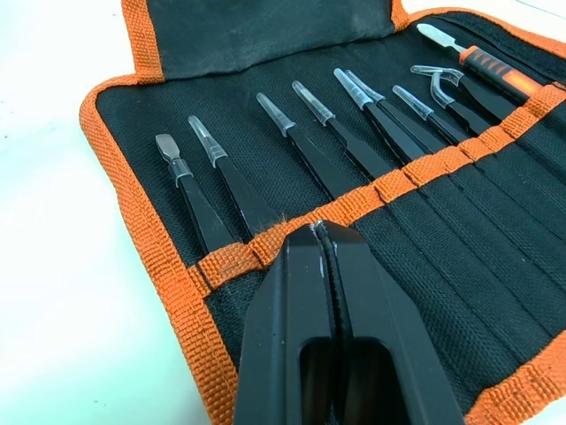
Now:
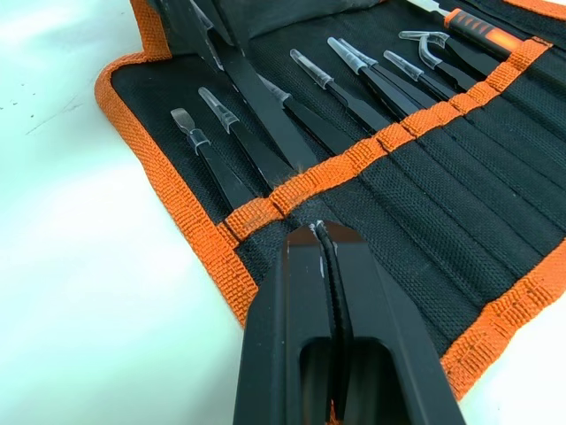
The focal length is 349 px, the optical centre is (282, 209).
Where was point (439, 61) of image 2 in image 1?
[451, 100]
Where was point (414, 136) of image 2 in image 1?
[416, 185]
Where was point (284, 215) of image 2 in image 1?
[263, 266]
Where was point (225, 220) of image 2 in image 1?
[198, 262]
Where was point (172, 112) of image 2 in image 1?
[157, 137]
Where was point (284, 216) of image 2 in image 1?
[263, 267]
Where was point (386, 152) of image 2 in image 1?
[382, 203]
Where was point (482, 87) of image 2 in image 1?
[495, 132]
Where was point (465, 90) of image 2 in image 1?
[477, 134]
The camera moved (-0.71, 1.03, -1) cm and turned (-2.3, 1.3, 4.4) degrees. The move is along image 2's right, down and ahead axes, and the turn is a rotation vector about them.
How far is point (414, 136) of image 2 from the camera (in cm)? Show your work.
In image 1: (416, 185)
Lens distortion: small
With the camera's turn undone = (416, 185) rotated by (2.3, -1.3, -4.4) degrees = (405, 161)
Parallax in y = 161 - 136 = 25 px
Pixels from centre = 161 - 209 = -48 px
Depth = (focal length * move down - pixels from centre * move ahead) / parallax = (349 * 1.03 - (-48) * (-1)) / 25 = (359.47 - 48) / 25 = 311.47 / 25 = 12.5 cm
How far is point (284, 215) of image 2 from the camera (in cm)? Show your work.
In image 1: (263, 266)
Lens distortion: small
With the camera's turn undone = (263, 266) rotated by (2.3, -1.3, -4.4) degrees = (259, 253)
Parallax in y = 253 - 215 = 38 px
Pixels from centre = 253 - 209 = 44 px
Depth = (focal length * move down - pixels from centre * move ahead) / parallax = (349 * 1.03 - 44 * (-1)) / 38 = (359.47 - (-44)) / 38 = 403.47 / 38 = 10.6 cm
